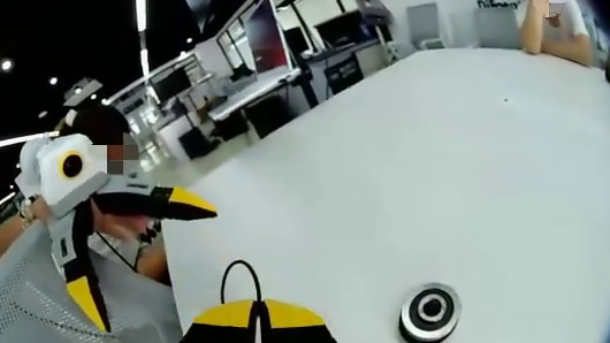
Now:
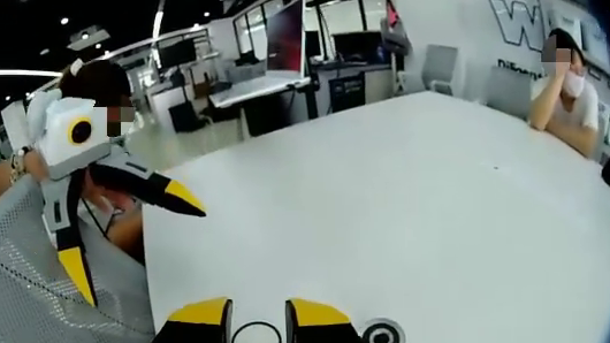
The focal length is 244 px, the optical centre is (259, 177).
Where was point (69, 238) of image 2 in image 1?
[77, 270]
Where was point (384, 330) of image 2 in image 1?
[435, 296]
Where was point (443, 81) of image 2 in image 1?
[432, 38]
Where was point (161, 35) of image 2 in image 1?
[152, 71]
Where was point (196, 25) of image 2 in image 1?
[182, 54]
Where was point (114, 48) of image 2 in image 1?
[110, 95]
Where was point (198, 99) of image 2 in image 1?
[204, 123]
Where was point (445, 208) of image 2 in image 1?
[467, 152]
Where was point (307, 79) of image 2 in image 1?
[297, 70]
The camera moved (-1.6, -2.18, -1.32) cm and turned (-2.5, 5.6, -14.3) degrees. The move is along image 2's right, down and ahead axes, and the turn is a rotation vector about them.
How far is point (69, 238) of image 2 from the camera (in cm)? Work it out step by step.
Match in image 1: (77, 270)
Lens distortion: too large to triangulate
Depth ≈ 14.8 cm
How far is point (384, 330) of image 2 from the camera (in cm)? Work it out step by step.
Match in image 1: (435, 296)
Lens distortion: too large to triangulate
Depth ≈ 14.0 cm
